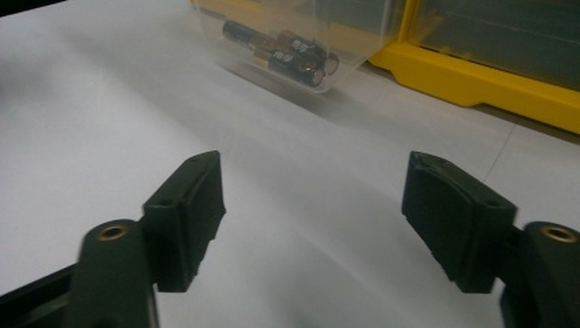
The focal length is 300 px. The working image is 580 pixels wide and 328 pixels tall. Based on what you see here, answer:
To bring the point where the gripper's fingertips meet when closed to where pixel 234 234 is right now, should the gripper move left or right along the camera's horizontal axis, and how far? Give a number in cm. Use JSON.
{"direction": "left", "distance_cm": 3.5}

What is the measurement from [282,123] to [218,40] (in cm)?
8.3

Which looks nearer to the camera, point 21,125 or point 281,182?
point 281,182

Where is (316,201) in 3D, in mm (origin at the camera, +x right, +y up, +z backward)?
(14, -20, -155)

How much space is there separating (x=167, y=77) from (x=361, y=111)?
0.160 metres

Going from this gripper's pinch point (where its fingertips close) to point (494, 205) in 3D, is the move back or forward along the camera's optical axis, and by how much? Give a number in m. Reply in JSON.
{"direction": "back", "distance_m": 0.043}

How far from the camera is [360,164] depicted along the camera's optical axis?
171 mm

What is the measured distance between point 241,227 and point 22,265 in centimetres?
10.1

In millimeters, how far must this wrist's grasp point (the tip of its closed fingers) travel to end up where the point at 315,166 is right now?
60

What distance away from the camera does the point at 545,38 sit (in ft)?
0.525

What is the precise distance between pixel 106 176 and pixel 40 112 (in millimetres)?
101

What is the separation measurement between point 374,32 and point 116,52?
23.6 cm

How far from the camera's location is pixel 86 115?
21.3 cm

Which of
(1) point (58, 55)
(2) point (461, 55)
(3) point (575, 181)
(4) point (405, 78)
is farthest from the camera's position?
(1) point (58, 55)

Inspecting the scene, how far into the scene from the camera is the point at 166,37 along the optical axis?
0.299 m

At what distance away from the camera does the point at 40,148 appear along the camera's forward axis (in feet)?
0.628

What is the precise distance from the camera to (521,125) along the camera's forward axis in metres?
0.186

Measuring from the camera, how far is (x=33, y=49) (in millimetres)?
287

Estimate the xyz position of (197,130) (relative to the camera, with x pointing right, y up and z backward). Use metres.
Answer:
(-0.061, 0.022, -0.198)

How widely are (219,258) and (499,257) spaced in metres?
0.106

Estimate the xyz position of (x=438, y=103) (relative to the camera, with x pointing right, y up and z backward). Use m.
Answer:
(0.103, 0.042, -0.205)

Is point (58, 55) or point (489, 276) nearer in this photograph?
point (489, 276)

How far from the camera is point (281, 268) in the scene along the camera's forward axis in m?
0.131

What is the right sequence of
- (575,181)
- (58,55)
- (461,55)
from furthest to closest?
(58,55), (461,55), (575,181)

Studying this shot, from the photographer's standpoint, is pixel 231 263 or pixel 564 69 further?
pixel 564 69

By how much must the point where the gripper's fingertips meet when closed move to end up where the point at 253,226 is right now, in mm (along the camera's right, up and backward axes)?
(-26, -24, -33)

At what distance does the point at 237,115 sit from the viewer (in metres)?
0.207
